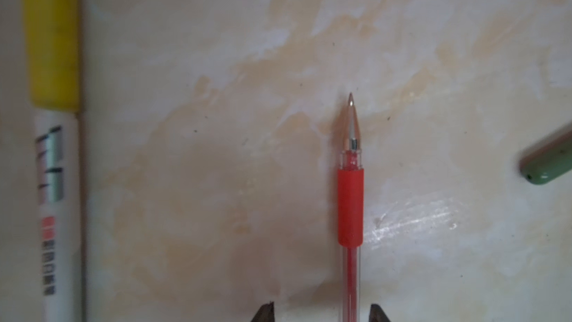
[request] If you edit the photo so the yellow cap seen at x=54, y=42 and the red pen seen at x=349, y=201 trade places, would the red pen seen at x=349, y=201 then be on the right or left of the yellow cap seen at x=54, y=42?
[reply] Left
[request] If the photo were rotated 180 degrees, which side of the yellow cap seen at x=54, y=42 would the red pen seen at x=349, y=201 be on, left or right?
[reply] Left
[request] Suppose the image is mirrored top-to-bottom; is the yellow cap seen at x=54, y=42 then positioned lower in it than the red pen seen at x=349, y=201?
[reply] Yes
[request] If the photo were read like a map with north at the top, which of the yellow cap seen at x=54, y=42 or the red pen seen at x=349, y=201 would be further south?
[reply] The red pen
